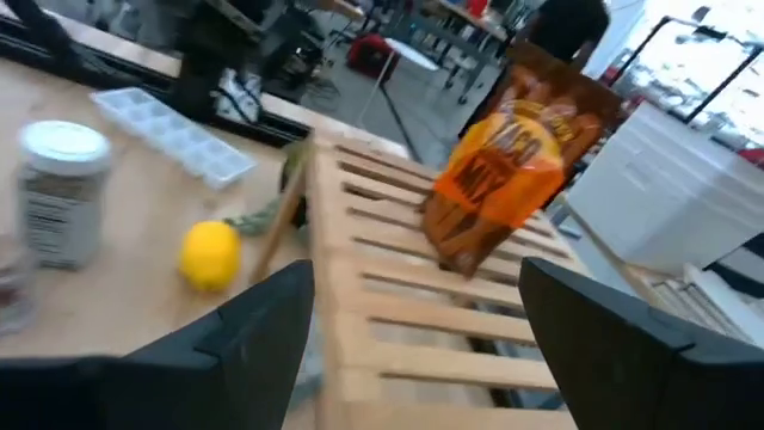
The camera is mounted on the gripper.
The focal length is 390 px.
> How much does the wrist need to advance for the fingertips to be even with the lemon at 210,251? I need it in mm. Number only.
193
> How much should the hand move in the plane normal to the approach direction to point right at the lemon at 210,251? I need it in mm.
152 to the left / 87 down
